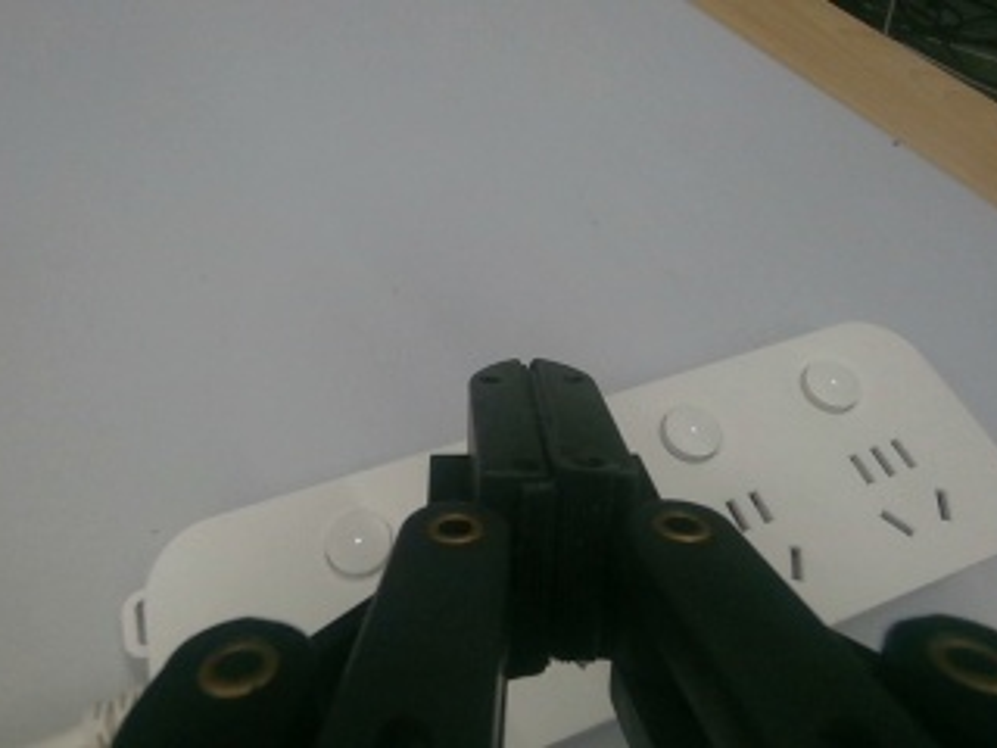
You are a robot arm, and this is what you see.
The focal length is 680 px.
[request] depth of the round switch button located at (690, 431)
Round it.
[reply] 0.16 m
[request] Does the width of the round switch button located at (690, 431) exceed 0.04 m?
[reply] no
